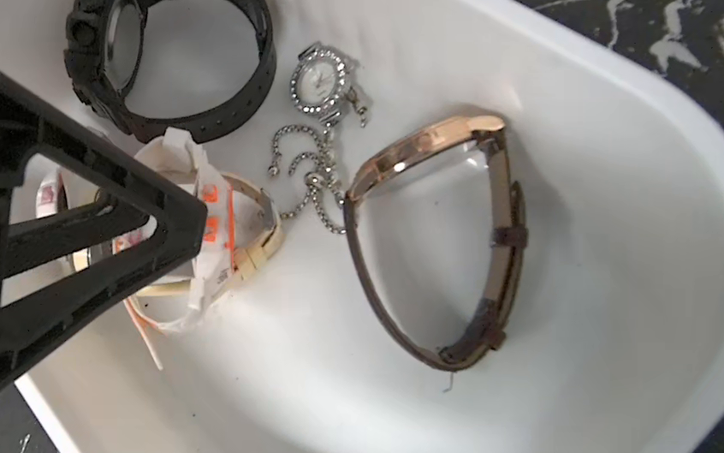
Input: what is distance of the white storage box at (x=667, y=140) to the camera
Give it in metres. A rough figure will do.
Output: approx. 0.16 m
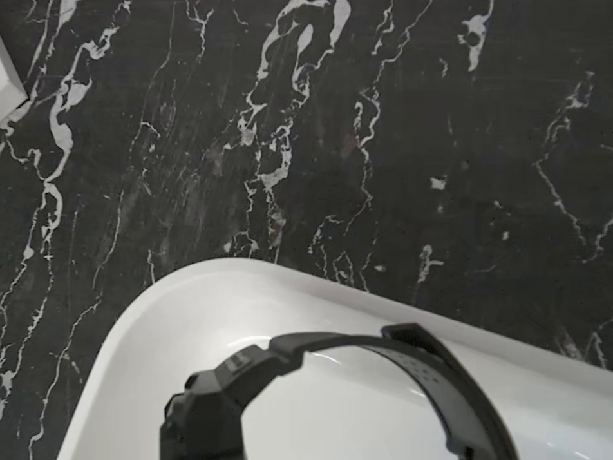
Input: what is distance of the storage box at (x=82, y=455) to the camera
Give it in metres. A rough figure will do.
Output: approx. 0.13 m
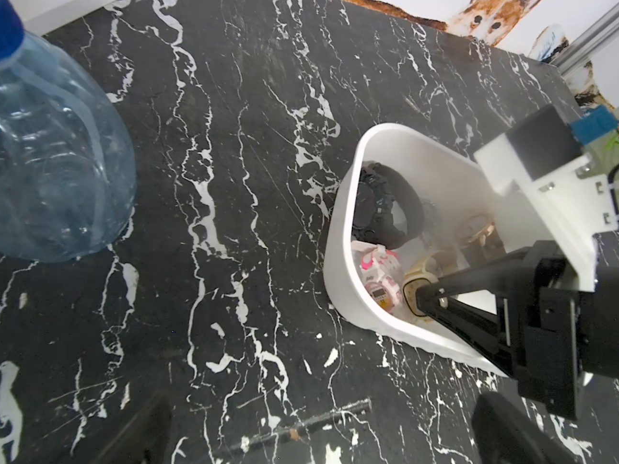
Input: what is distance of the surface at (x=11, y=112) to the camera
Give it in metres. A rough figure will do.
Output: approx. 0.12 m
